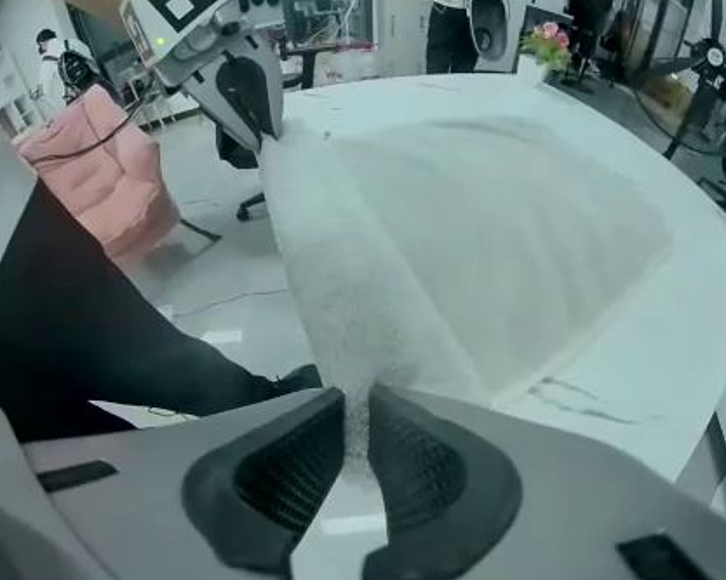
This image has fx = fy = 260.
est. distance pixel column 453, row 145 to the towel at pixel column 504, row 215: 13.3 centimetres
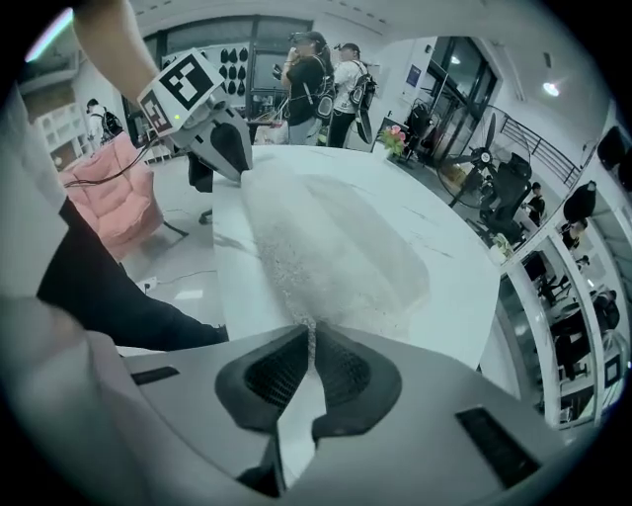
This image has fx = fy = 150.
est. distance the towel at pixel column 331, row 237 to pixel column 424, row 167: 492.9 centimetres
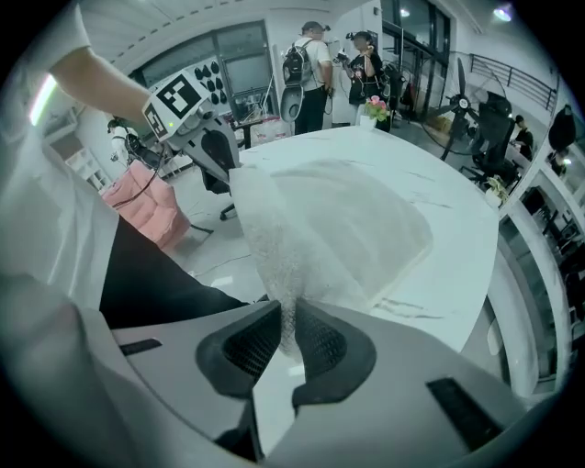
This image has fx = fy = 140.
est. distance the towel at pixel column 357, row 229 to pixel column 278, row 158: 30.5 centimetres
